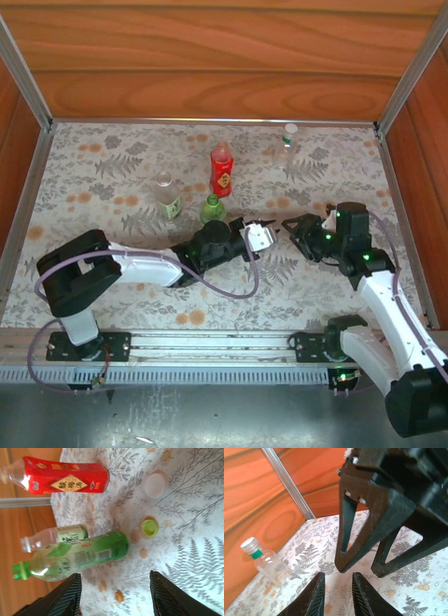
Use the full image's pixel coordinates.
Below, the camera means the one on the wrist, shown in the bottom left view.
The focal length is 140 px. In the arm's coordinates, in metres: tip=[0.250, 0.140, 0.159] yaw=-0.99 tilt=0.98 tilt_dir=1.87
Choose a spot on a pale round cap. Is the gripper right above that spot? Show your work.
Pale round cap: pixel (156, 484)
Spot straight below the gripper: (207, 540)
Error right in the picture ≈ -0.075 m
Error up in the picture ≈ 0.077 m
Picture right, in the arm's axes = (cos(yaw), sin(yaw)) = (cos(-0.99), sin(-0.99)) = (0.549, -0.836)
Picture up, in the arm's axes = (-sin(yaw), cos(yaw)) = (0.836, 0.549)
Move = error right × picture right + error up × picture up = -0.075 × (0.549, -0.836) + 0.077 × (0.836, 0.549) = (0.023, 0.105) m
Goal = tip + move = (0.250, 0.140) + (0.023, 0.105) = (0.273, 0.245) m
Distance to move = √(0.023² + 0.105²) = 0.107 m
Lined up (within 0.02 m)? 0.107 ≥ 0.02, so no
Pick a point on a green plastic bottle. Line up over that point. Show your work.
Green plastic bottle: pixel (87, 554)
Spot straight below the gripper: (207, 540)
Error right in the picture ≈ -0.154 m
Error up in the picture ≈ -0.044 m
Picture right, in the arm's axes = (cos(yaw), sin(yaw)) = (cos(-0.99), sin(-0.99)) = (0.549, -0.836)
Picture up, in the arm's axes = (-sin(yaw), cos(yaw)) = (0.836, 0.549)
Move = error right × picture right + error up × picture up = -0.154 × (0.549, -0.836) + (-0.044) × (0.836, 0.549) = (-0.121, 0.105) m
Goal = tip + move = (0.250, 0.140) + (-0.121, 0.105) = (0.129, 0.245) m
Distance to move = √((-0.121)² + 0.105²) = 0.160 m
Lined up before moving (within 0.02 m)? 0.160 ≥ 0.02, so no
